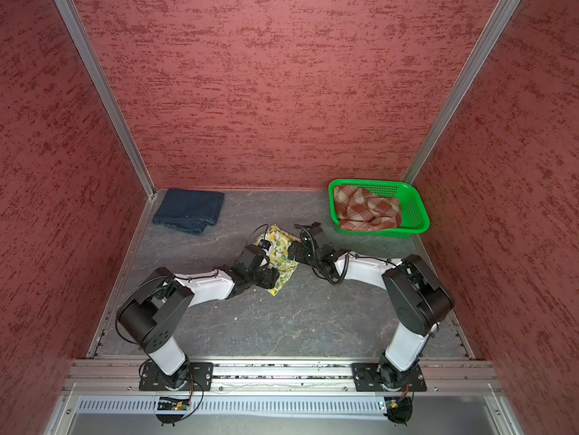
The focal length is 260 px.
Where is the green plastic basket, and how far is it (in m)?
(414, 217), 1.086 m
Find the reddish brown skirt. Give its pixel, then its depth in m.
(356, 209), 1.112 m
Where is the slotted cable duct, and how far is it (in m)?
(85, 405), 0.712 m
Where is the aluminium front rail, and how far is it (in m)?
(91, 373), 1.348 m
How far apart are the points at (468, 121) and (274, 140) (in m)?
0.669
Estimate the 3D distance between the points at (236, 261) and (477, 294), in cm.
77.3
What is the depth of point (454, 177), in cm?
93.5
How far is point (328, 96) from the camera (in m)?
0.920
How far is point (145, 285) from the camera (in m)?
0.466
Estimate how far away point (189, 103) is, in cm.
94.2
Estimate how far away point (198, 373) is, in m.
0.755
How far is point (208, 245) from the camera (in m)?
1.046
